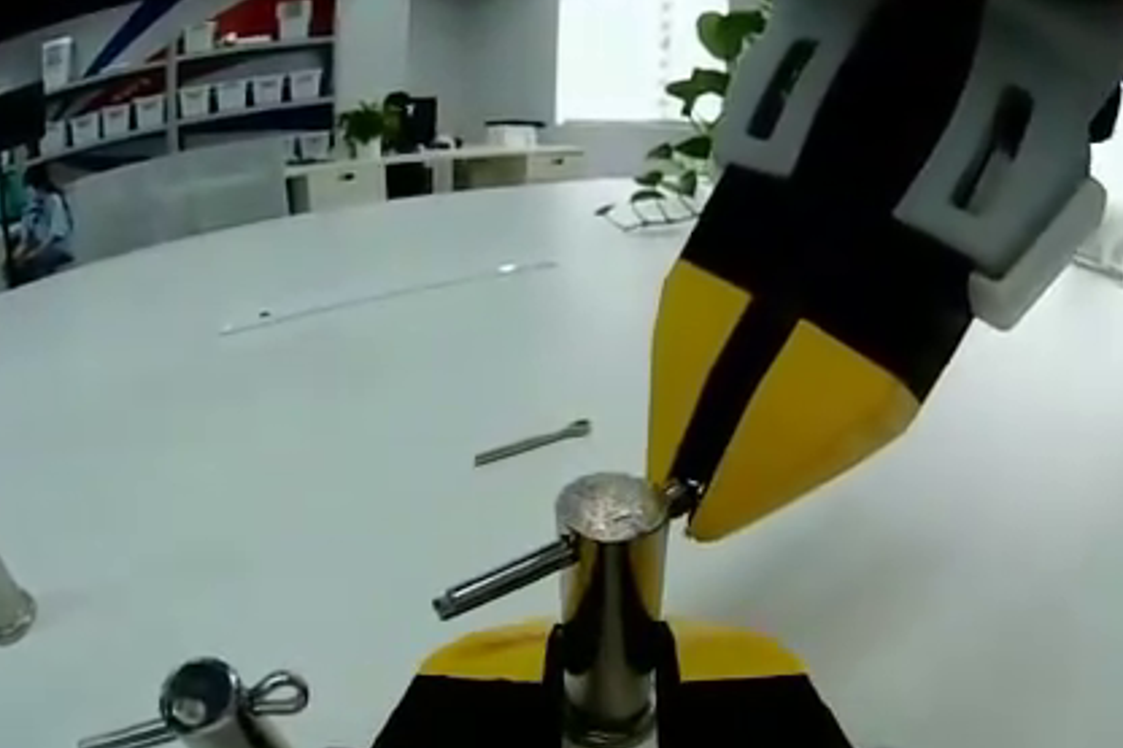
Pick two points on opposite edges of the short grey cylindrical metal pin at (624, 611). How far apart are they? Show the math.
True span ~ 1.8 cm
Edge pixels: (562, 611), (660, 611)
Apparent span = 660 - 562 = 98 px
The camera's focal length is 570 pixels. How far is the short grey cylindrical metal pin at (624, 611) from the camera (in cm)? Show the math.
Distance from the camera = focal length * true span / apparent span = 570 * 1.8 / 98 = 10.5 cm
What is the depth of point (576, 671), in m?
0.11
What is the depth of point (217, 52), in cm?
347.1
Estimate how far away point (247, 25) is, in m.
3.73
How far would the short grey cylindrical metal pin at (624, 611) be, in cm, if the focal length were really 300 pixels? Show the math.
Distance from the camera = focal length * true span / apparent span = 300 * 1.8 / 98 = 5.5 cm
